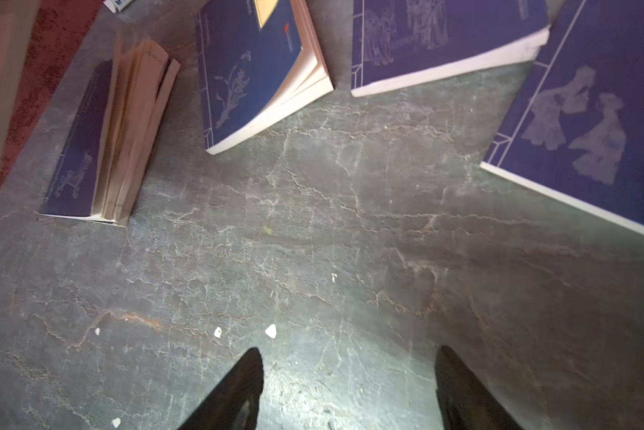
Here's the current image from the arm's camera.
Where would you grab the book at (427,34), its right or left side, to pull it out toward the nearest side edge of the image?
Right
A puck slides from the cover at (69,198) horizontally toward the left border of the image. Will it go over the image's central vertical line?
No
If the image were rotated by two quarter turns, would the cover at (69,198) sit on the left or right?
Right
